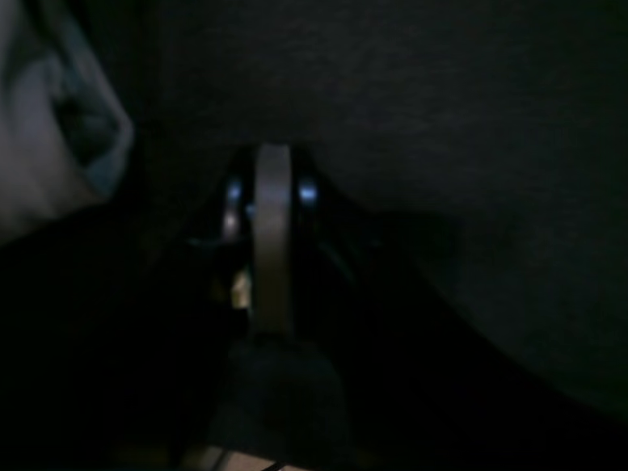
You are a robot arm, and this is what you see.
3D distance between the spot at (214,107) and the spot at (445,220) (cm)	8
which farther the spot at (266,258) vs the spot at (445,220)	spot at (445,220)
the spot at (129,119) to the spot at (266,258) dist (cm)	9
